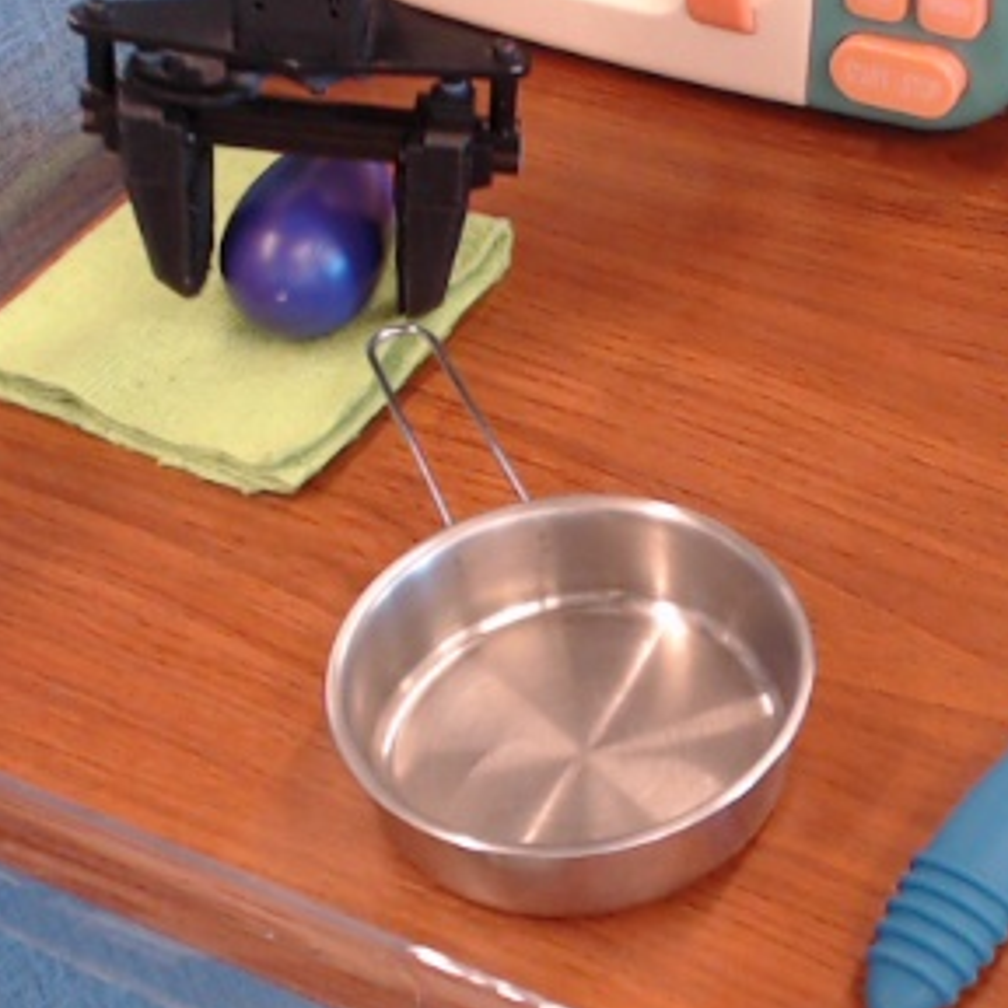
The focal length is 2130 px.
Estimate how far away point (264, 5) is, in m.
0.467
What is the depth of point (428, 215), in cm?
50.0
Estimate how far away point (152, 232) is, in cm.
50.0
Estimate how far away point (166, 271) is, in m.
0.508
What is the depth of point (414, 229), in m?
0.502
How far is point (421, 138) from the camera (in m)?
0.490
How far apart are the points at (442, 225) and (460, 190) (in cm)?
1.1
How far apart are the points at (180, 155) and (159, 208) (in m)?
0.016
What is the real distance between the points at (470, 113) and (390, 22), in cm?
2.8
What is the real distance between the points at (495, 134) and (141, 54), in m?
0.082
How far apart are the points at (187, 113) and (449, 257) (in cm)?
6.8
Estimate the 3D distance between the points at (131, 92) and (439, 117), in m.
0.069
